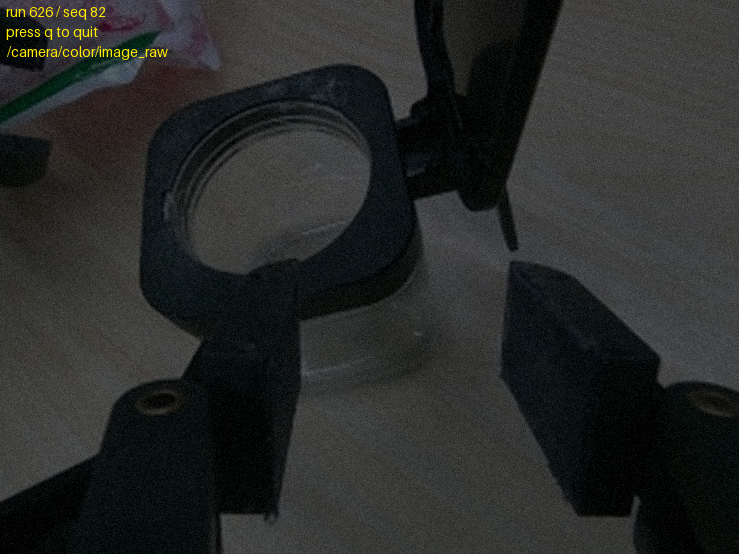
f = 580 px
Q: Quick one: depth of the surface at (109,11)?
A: 268 millimetres.
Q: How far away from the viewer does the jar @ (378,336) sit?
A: 216 millimetres.
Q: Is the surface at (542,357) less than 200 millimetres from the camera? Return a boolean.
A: True
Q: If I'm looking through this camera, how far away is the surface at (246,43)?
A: 304 millimetres.
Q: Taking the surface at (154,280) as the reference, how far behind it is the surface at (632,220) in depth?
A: 74 millimetres.
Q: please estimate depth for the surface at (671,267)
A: 208 millimetres.
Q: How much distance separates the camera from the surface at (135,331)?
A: 238 millimetres.
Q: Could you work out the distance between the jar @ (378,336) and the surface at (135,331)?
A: 103 millimetres.
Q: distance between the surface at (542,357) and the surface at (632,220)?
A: 154 millimetres.
